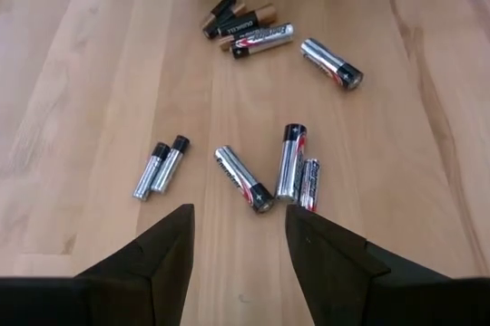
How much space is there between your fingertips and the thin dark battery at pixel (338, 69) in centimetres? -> ~14.0 cm
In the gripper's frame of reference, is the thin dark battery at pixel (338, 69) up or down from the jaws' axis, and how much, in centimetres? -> Up: 4.9 cm
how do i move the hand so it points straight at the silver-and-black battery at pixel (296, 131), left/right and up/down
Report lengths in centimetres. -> Right: 3.7 cm, up: 1.3 cm
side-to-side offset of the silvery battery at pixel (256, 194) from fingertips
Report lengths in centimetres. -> Right: 1.1 cm
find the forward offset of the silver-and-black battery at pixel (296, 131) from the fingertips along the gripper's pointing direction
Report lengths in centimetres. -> ~8.3 cm
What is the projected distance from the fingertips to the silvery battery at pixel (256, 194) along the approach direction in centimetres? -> ~6.1 cm
